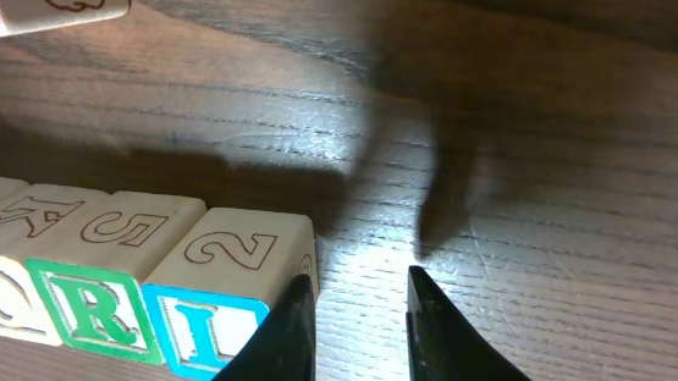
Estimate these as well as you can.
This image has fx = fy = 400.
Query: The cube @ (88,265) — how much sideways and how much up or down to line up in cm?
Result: left by 5.6, then up by 1.4
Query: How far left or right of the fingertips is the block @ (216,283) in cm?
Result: left by 2.7
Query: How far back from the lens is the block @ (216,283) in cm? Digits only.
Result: 8.2
